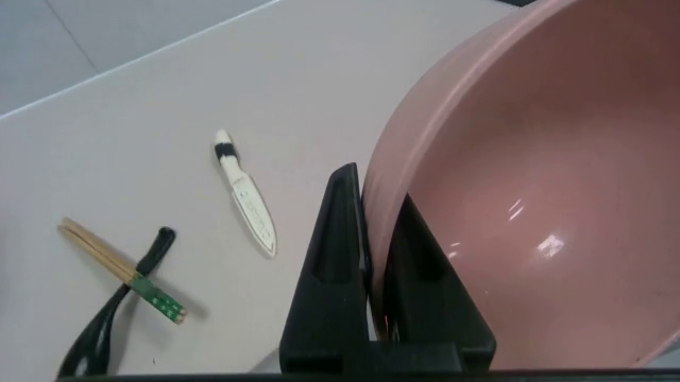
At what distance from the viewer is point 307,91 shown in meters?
0.54

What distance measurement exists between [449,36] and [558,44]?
0.59 m

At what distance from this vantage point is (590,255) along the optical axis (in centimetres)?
14.9

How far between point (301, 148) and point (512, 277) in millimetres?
338

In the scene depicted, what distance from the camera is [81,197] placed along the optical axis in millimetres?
415

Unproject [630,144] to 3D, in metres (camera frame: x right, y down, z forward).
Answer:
(0.116, -0.021, 0.138)

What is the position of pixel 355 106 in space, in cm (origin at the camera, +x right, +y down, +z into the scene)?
(2.2, -13.0, 50.4)

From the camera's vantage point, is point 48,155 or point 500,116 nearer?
point 500,116

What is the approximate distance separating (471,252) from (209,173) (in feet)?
1.17

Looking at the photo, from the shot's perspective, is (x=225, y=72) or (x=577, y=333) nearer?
(x=577, y=333)

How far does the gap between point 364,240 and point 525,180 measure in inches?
3.96

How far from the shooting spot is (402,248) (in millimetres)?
83

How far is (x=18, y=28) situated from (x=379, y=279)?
2.247 feet

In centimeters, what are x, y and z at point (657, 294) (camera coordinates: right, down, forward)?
(12.7, 4.0, 13.8)

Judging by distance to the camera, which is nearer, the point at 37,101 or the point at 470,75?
the point at 470,75

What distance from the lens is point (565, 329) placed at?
0.14m

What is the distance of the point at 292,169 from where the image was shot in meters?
0.42

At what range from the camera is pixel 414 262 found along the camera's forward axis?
0.08 meters

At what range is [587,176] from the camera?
0.15m

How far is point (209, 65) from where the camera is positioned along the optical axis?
24.50 inches

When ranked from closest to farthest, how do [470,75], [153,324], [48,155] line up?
[470,75], [153,324], [48,155]

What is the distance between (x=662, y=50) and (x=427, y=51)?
53.7cm

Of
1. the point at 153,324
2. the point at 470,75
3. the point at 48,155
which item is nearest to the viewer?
the point at 470,75
